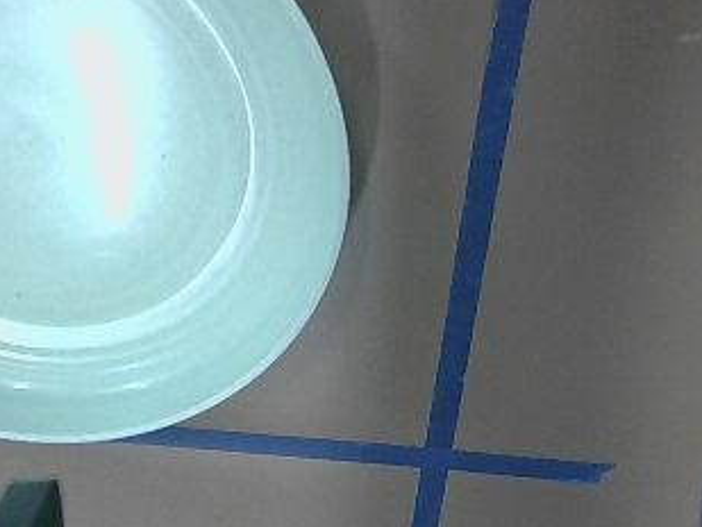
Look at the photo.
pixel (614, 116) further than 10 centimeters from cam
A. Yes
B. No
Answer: A
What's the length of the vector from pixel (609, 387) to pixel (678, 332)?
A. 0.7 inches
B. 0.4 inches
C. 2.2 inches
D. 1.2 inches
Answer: D
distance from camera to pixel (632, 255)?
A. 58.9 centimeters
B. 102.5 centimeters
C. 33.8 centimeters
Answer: C
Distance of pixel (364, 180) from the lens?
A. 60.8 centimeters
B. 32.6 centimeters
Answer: B
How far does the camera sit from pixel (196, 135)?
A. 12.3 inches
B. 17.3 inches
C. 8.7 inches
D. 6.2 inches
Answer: A
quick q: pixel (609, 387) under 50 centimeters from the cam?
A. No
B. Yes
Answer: B
